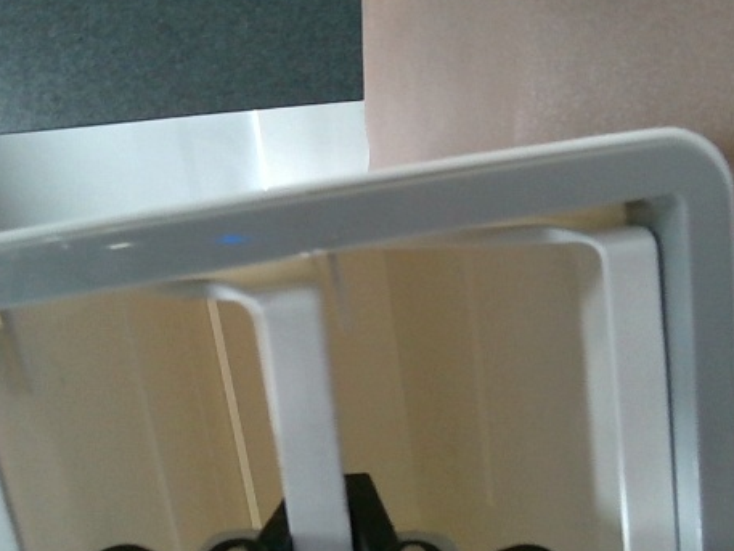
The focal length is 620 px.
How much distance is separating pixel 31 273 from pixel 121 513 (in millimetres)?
72

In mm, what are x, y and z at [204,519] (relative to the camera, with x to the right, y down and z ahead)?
(-48, 72, 181)

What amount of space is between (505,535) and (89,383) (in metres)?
0.150

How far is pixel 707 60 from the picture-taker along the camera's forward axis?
13.4 centimetres

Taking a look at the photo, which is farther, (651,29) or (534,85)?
(534,85)

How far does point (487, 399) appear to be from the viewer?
0.693 ft

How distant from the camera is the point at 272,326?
0.366 feet

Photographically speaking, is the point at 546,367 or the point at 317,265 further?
the point at 546,367

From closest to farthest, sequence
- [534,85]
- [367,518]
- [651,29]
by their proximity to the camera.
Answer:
[367,518], [651,29], [534,85]

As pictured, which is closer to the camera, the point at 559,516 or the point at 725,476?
the point at 725,476

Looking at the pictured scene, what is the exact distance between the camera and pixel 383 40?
1.477 ft

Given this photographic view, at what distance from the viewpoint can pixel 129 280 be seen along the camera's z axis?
0.351 ft

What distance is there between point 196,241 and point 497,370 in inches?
4.93

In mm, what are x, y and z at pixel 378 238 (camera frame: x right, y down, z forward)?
(2, -7, 111)

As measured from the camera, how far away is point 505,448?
206 millimetres

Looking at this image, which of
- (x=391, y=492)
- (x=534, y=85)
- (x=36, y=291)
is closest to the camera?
(x=36, y=291)

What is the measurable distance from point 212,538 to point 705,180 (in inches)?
4.73

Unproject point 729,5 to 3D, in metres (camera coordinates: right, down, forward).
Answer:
(0.074, -0.055, 0.126)

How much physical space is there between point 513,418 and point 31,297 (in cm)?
14.5

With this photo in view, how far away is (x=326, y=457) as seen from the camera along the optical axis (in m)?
0.119

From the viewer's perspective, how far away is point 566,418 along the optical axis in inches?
6.43

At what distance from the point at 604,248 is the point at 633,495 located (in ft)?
0.187

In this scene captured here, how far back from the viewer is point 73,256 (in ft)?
0.343
